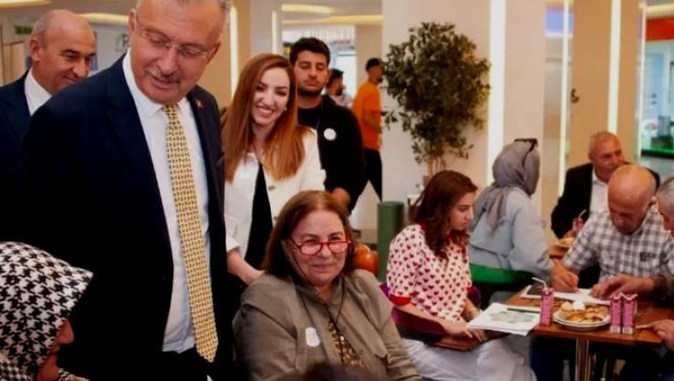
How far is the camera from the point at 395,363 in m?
2.71

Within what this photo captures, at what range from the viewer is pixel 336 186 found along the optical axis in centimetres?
479

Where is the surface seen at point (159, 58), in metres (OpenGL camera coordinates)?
(-0.39, 0.30, -1.92)

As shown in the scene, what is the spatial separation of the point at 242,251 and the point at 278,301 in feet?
1.58

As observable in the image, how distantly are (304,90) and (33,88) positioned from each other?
1881 millimetres

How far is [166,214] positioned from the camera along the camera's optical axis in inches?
77.7

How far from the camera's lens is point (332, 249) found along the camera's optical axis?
2.61 metres

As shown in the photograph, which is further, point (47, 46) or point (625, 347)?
point (625, 347)

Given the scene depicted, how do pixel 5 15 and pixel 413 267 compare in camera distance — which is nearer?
pixel 413 267

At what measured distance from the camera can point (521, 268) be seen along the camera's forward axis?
412 cm

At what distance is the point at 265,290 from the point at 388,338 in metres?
0.45

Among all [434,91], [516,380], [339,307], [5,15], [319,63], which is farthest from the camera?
[5,15]

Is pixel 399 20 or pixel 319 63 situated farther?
pixel 399 20

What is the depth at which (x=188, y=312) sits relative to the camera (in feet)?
6.83

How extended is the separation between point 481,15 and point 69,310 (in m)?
5.41

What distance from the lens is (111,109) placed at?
1.91 metres

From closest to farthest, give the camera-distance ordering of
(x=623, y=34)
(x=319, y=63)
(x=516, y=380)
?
(x=516, y=380)
(x=319, y=63)
(x=623, y=34)

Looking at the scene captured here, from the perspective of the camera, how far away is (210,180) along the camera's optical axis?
2116 millimetres

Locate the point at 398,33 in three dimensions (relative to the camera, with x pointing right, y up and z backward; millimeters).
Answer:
(501, 1281, -6854)

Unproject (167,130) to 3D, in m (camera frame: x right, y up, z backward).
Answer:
(-0.40, 0.14, -2.03)

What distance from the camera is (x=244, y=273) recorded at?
2.74 m

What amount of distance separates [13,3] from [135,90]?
53.6 ft

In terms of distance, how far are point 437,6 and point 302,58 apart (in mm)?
2557
